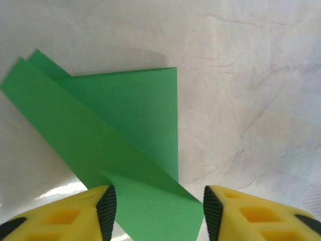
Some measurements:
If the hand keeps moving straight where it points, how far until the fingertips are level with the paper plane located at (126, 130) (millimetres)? 23
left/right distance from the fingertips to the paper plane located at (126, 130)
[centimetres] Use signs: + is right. -1.7
